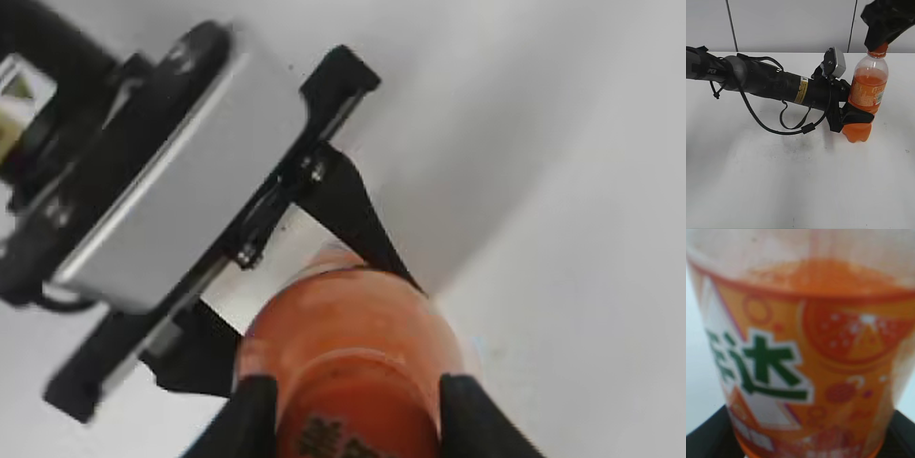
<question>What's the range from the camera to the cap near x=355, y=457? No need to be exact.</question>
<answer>112mm</answer>
